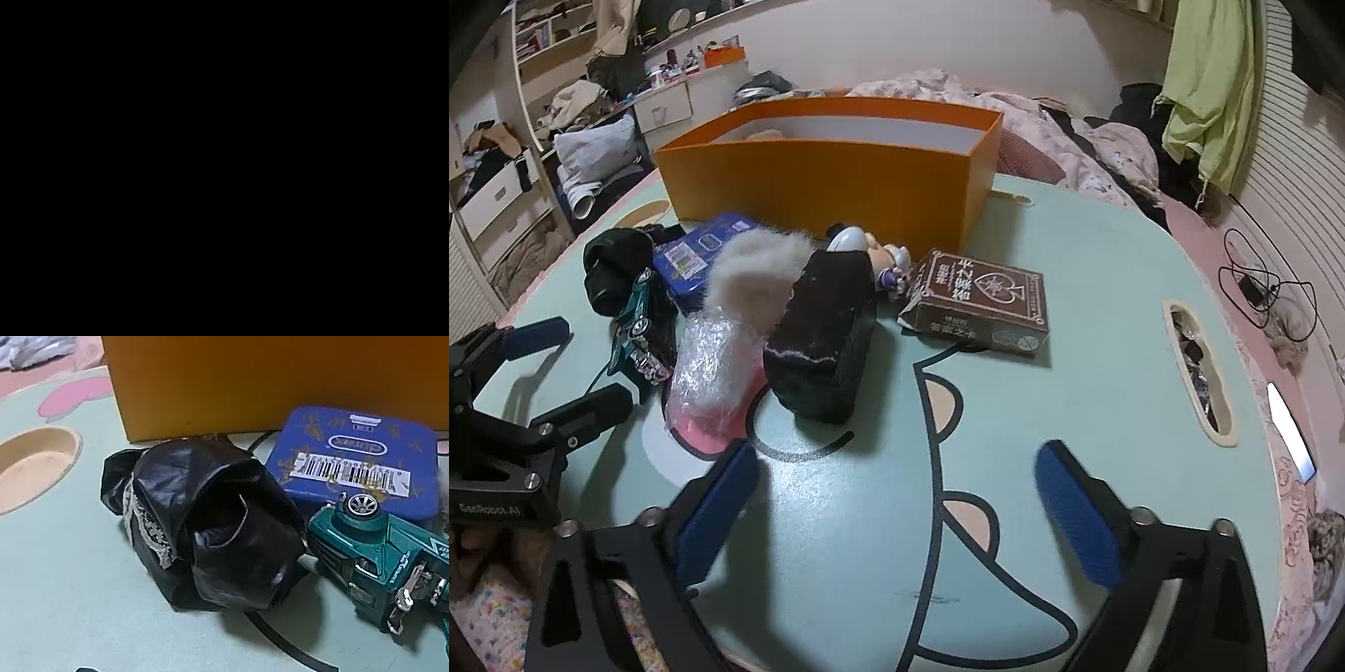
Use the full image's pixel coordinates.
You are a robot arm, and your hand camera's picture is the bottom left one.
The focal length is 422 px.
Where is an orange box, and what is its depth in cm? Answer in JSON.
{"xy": [336, 360], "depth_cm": 16.1}
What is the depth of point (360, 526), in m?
0.114
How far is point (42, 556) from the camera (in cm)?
14.7
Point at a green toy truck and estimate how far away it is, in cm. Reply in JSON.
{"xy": [413, 572], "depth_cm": 10.9}
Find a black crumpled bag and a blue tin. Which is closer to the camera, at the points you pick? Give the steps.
Black crumpled bag: at (206, 516), depth ~ 10.1 cm
Blue tin: at (357, 461), depth ~ 14.6 cm
Comparison: 10.1 < 14.6
Answer: black crumpled bag
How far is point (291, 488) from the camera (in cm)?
13.6
